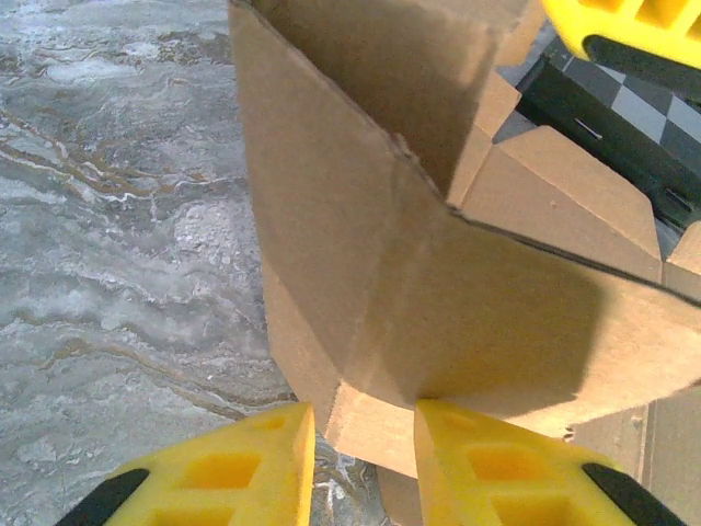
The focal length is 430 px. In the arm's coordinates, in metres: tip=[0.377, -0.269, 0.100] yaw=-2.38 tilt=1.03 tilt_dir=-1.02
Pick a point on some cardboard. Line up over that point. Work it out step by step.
Cardboard: pixel (400, 300)
Going straight down, the gripper lands at: (294, 466)
Offset right in the picture ~ -0.005 m, ignoring height (the point only appears right of the landing spot because of the viewpoint)
Offset up in the picture ~ 0.013 m
Picture right, in the arm's axes = (cos(yaw), sin(yaw)) = (cos(-2.38), sin(-2.38)) = (-0.724, -0.690)
Picture up, in the arm's axes = (-sin(yaw), cos(yaw)) = (0.690, -0.724)
Move = offset right * picture right + offset up * picture up = -0.005 * (-0.724, -0.690) + 0.013 * (0.690, -0.724) = (0.013, -0.006) m
New position = tip + move = (0.377, -0.269) + (0.013, -0.006) = (0.390, -0.275) m
Distance to move = sqrt(0.013**2 + (-0.006)**2) = 0.014 m
Lined up to begin with (within 0.02 m)? 0.014 < 0.02, so yes
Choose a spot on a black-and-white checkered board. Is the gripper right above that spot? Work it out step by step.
Black-and-white checkered board: pixel (646, 104)
Going straight down, the gripper lands at: (294, 466)
Offset right in the picture ~ 0.226 m
Offset up in the picture ~ 0.235 m
Picture right, in the arm's axes = (cos(yaw), sin(yaw)) = (cos(-2.38), sin(-2.38)) = (-0.724, -0.690)
Picture up, in the arm's axes = (-sin(yaw), cos(yaw)) = (0.690, -0.724)
Move = offset right * picture right + offset up * picture up = 0.226 * (-0.724, -0.690) + 0.235 * (0.690, -0.724) = (-0.001, -0.326) m
New position = tip + move = (0.377, -0.269) + (-0.001, -0.326) = (0.376, -0.595) m
Distance to move = sqrt((-0.001)**2 + (-0.326)**2) = 0.326 m
Lined up (within 0.02 m)? 0.326 >= 0.02, so no
